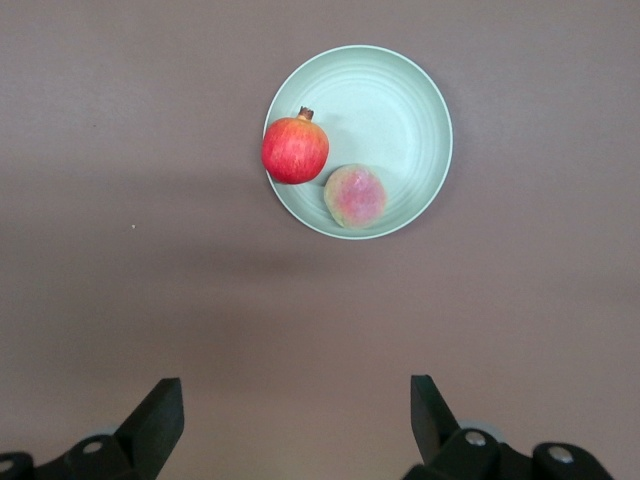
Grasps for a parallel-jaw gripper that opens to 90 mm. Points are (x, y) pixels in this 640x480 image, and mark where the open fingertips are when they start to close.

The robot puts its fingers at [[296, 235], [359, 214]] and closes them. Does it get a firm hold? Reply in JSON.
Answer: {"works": false, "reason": "finger_hits_object"}

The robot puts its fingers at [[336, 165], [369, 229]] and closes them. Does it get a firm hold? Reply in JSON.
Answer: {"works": true}

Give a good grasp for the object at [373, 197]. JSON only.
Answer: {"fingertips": [[318, 193], [392, 199]]}

